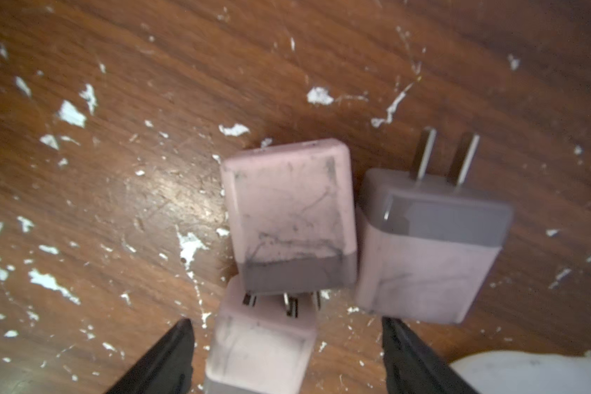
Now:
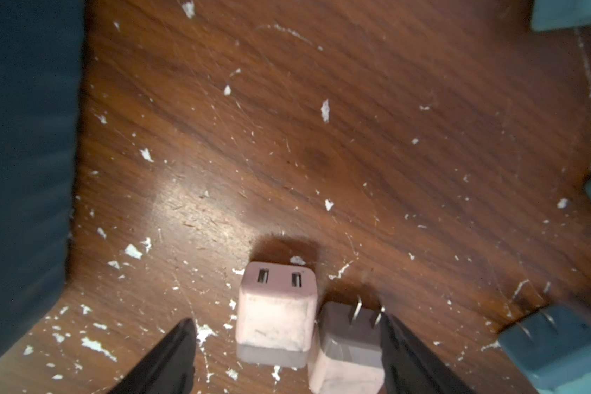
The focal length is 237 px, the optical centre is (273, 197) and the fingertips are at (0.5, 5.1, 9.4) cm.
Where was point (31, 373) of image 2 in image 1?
out of view
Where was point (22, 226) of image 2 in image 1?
out of view
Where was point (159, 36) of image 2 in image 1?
out of view
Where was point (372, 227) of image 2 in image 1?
[443, 8]
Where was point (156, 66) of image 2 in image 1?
out of view
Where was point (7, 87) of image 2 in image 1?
out of view
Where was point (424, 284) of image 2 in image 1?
[533, 114]
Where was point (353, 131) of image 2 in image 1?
out of view
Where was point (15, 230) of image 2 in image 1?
out of view
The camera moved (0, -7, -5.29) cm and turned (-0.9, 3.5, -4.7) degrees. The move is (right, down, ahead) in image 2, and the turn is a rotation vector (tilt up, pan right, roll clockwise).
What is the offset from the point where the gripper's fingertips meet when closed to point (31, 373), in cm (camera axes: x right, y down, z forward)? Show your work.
Match in image 1: out of view, so can't triangulate
Depth ≈ 18.0 cm
Right of the camera ≈ -18.5 cm
Down from the camera ≈ 12.5 cm
Offset = (right, down, depth) − fingertips = (-18.5, 12.5, 18.0) − (0.5, 5.1, 9.4) = (-19.0, 7.4, 8.6) cm
Between the fingers? no
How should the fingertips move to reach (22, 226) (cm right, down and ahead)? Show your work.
Match in image 1: out of view, so can't triangulate
Depth ≈ 10.5 cm
Right of the camera = (x − centre x) × depth ÷ focal length = (22 − 273) × 10.5 ÷ 237 = -11.1 cm
Down from the camera = (y − centre y) × depth ÷ focal length = (226 − 197) × 10.5 ÷ 237 = 1.3 cm
Offset = (right, down, depth) − fingertips = (-11.1, 1.3, 10.5) − (0.5, 5.1, 9.4) = (-11.6, -3.8, 1.1) cm
Between the fingers? no
